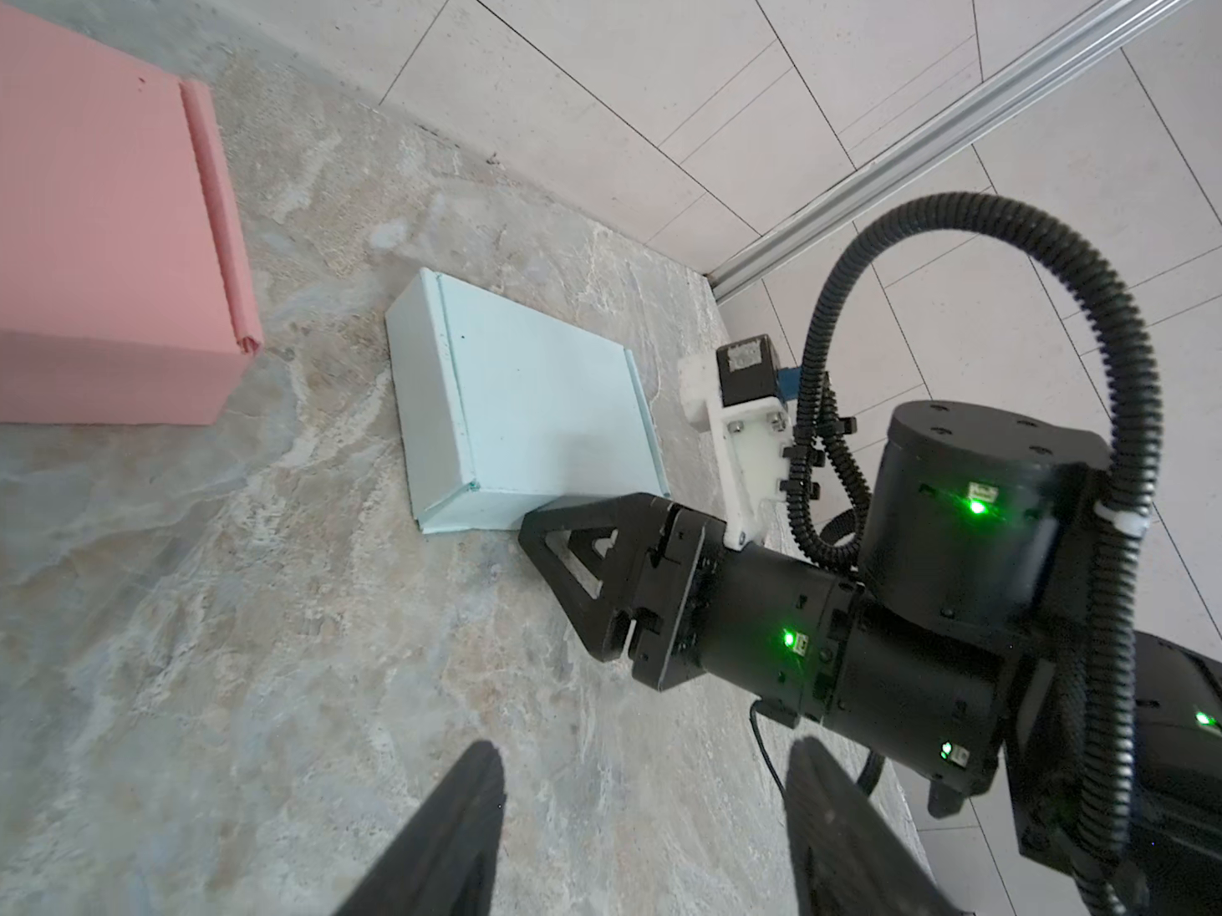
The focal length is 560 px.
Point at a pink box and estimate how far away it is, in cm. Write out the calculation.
Pixel: (61, 283)
Edges: (65, 29), (65, 422)
Size in the image = 422 − 29 = 393 px
Real size ≈ 11.4 cm
Depth = focal length × real size / size in the image = 560 × 11.4 / 393 = 16.2 cm
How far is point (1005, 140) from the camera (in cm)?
59.0
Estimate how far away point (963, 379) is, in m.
0.609
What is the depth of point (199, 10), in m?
0.267
